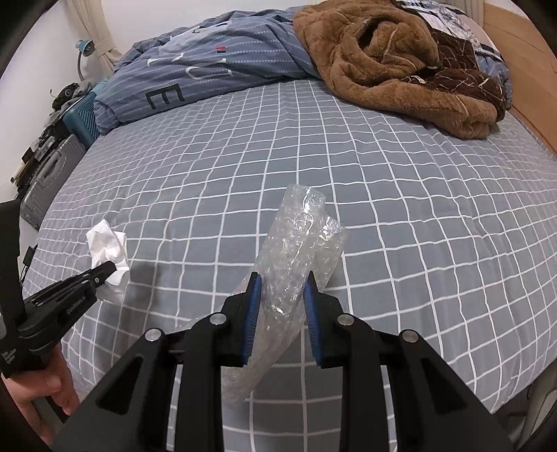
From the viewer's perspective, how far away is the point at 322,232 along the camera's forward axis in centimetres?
13.2

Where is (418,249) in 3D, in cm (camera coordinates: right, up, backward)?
(16.2, -2.8, -22.1)

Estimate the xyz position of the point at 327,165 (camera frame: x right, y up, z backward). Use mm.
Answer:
(68, 95, -320)

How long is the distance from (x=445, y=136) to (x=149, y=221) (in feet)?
2.008

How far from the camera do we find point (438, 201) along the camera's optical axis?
0.838ft

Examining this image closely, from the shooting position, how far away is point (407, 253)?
220mm

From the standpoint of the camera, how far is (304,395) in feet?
0.484

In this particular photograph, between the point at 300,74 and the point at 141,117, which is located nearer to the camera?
the point at 300,74

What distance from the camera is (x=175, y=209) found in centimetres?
30.9

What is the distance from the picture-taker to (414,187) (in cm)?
27.4

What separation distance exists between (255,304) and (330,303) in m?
0.034

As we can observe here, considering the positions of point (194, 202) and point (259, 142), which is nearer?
point (194, 202)

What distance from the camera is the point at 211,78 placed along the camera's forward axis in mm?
560

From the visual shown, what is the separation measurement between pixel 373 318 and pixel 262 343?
0.406ft

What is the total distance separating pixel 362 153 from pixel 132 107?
863 millimetres

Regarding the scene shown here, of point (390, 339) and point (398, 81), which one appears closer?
point (390, 339)

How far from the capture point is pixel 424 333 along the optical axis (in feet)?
0.541
